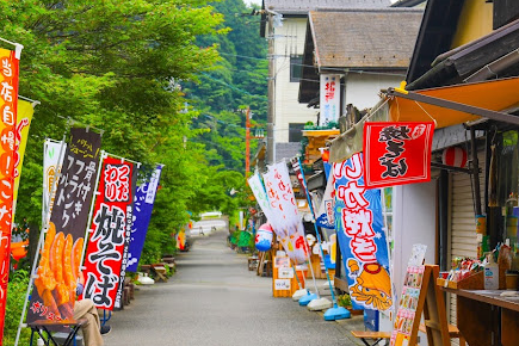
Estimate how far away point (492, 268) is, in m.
7.945
